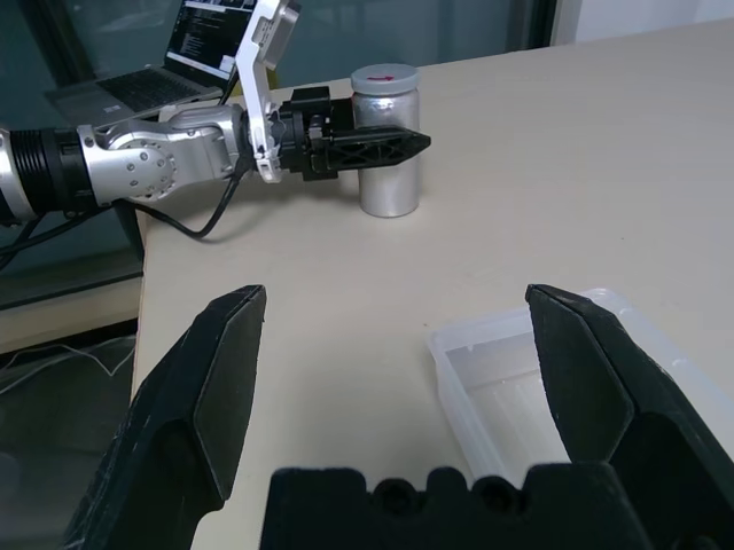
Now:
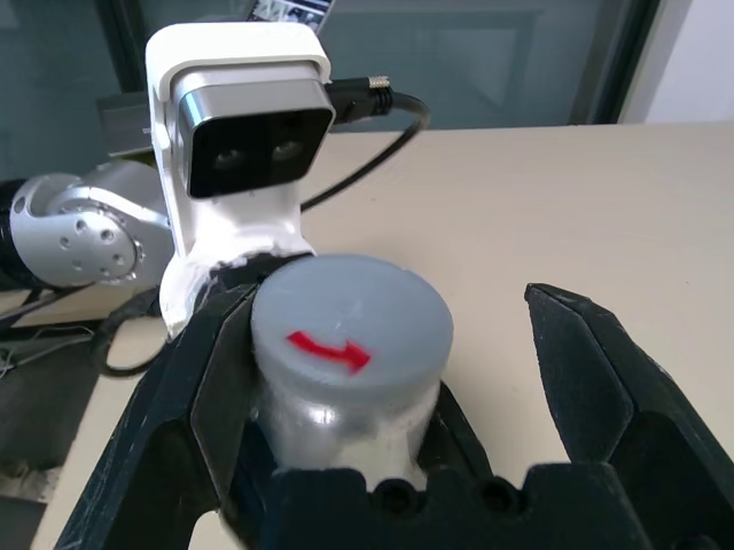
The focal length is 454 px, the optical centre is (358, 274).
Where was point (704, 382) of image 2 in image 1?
[650, 206]
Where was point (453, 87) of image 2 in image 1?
[388, 56]
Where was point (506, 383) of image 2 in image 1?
[495, 232]
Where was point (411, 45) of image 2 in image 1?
[342, 19]
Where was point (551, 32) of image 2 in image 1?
out of view
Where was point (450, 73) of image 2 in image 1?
[383, 43]
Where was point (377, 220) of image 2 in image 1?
hidden
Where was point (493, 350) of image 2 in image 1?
[478, 214]
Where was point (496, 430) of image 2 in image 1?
[495, 262]
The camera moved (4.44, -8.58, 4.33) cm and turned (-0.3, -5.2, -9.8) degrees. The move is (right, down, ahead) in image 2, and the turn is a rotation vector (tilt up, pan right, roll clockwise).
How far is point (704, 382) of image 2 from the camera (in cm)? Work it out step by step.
In image 1: (650, 206)
Lens distortion: small
Without the rotation = (650, 206) rotated by (0.3, 5.2, 9.8) degrees = (720, 257)
Shift in y = 257 - 382 = -125 px
Pixels from centre = 257 - 274 = -17 px
Depth = (focal length * move down - pixels from centre * move ahead) / shift = (454 * (-8.58) - (-17) * 4.33) / (-125) = (-3895.32 - (-73.61)) / (-125) = -3821.71 / (-125) = 30.6 cm
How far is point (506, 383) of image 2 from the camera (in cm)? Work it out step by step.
In image 1: (495, 232)
Lens distortion: small
Without the rotation = (495, 232) rotated by (0.3, 5.2, 9.8) degrees = (547, 257)
Shift in y = 257 - 383 = -126 px
Pixels from centre = 257 - 274 = -17 px
Depth = (focal length * move down - pixels from centre * move ahead) / shift = (454 * (-8.58) - (-17) * 4.33) / (-126) = (-3895.32 - (-73.61)) / (-126) = -3821.71 / (-126) = 30.3 cm
